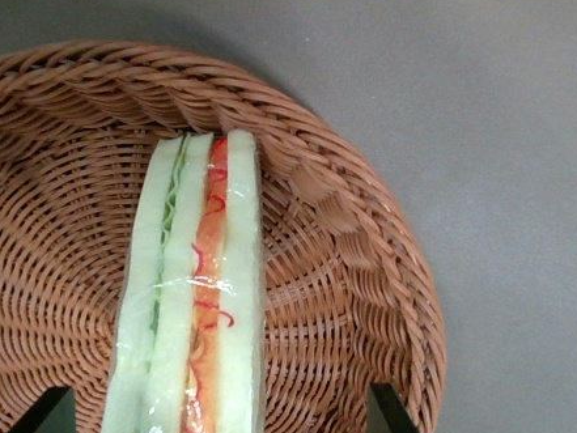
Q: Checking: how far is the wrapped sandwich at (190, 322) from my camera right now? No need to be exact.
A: About 7 inches
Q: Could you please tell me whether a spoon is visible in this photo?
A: No, there is no spoon in view.
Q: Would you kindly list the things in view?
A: Wrapped sandwich, wicker basket, grey surface, dark gripper tips
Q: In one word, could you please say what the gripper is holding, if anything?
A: Nothing
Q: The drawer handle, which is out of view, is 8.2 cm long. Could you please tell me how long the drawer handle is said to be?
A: 8.2 cm
